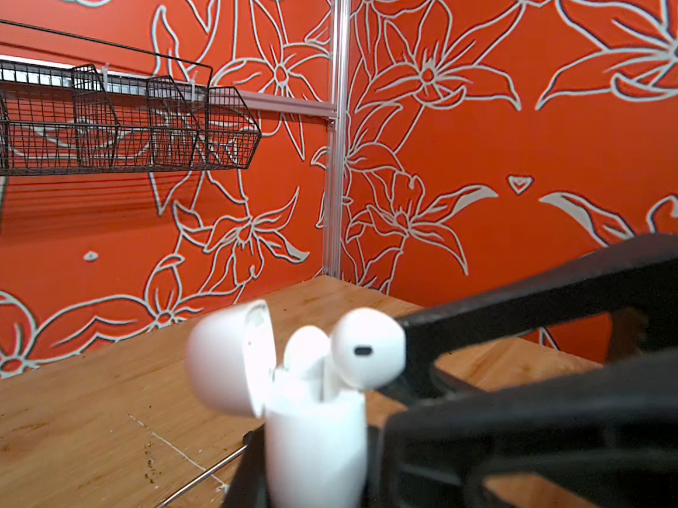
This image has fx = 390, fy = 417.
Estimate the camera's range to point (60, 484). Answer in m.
Point (60, 484) sits about 0.375 m away.
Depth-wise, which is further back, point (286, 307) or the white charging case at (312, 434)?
That's point (286, 307).
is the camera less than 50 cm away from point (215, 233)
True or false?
False
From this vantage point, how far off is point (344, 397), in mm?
Around 81 mm.
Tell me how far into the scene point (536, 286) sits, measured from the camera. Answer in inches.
3.8 in, roughly.
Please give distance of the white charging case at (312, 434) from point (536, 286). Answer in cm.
About 6.0 cm.
